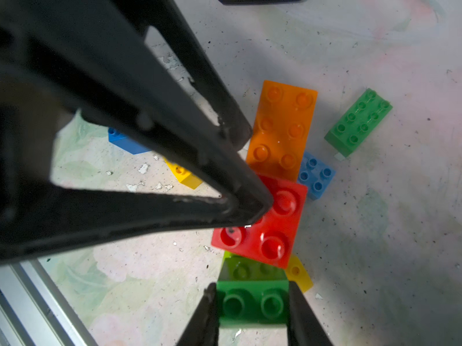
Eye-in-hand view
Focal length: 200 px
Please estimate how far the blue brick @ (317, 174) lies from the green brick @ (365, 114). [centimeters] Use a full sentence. The segment joining the blue brick @ (317, 174) and the green brick @ (365, 114) has a length of 8.1 centimeters.
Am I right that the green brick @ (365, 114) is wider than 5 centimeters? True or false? false
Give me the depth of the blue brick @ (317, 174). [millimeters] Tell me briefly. The blue brick @ (317, 174) sits 198 millimeters from the camera.
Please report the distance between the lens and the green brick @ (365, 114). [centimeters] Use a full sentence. The distance from the camera to the green brick @ (365, 114) is 20.7 centimeters.
